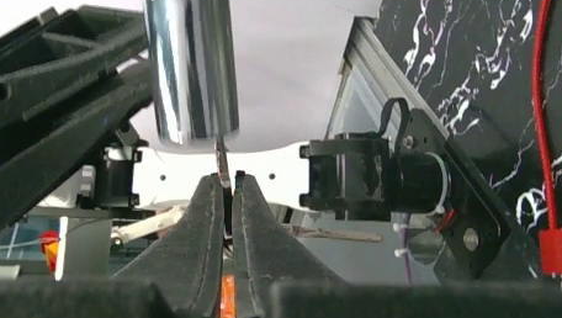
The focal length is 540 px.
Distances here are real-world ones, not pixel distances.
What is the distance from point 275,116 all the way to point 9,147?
67.1 centimetres

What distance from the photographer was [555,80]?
0.429 m

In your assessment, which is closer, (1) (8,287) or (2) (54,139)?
(1) (8,287)

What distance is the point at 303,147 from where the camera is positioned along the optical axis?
0.516 m

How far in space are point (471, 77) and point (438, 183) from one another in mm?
108

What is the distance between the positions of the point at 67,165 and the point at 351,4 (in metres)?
0.626

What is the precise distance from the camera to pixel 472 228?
0.515 metres

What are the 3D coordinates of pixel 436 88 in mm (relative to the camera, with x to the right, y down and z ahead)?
(168, -77, 589)

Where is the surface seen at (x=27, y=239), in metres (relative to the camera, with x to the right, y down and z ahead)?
(-1.467, 0.469, 3.022)

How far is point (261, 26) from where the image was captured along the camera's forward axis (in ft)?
2.506

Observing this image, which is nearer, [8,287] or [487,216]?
[8,287]

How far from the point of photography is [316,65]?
823mm

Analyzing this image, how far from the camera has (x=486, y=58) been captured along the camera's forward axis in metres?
0.509

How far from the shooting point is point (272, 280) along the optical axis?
0.077 m

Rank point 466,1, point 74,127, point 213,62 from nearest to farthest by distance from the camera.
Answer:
point 213,62 → point 74,127 → point 466,1

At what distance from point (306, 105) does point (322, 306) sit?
840mm

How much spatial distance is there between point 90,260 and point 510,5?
2.922ft

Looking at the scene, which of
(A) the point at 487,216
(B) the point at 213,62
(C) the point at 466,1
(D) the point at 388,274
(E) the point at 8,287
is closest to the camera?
(E) the point at 8,287

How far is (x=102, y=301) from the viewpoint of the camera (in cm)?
3.3

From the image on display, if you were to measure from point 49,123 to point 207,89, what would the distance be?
0.095 metres

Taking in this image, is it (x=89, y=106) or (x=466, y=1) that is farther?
(x=466, y=1)

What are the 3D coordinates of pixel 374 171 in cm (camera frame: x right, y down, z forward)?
(8.3, 1.1, 49.6)

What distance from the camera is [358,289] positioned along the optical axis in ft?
0.115
